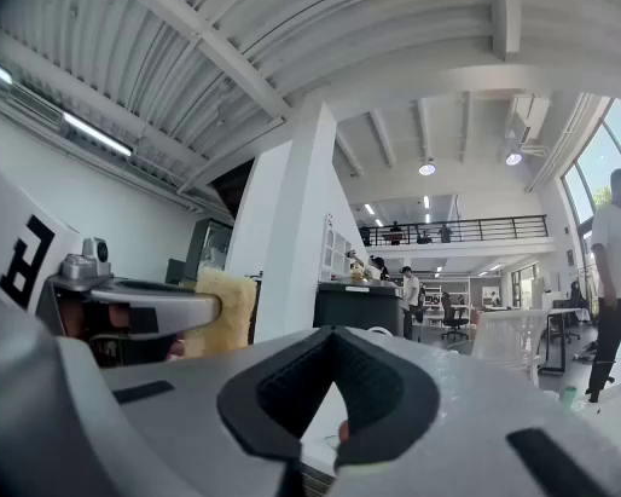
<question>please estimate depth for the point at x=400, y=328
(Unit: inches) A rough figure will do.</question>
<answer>roughly 37 in</answer>
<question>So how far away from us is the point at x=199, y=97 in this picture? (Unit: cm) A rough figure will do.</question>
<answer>roughly 143 cm</answer>
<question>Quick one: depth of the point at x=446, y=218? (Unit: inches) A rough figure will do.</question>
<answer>roughly 216 in</answer>
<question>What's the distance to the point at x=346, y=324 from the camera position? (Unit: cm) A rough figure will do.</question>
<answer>roughly 100 cm</answer>
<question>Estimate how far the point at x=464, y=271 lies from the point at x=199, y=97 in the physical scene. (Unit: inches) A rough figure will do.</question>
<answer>roughly 307 in</answer>
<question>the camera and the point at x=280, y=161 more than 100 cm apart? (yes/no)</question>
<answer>yes</answer>
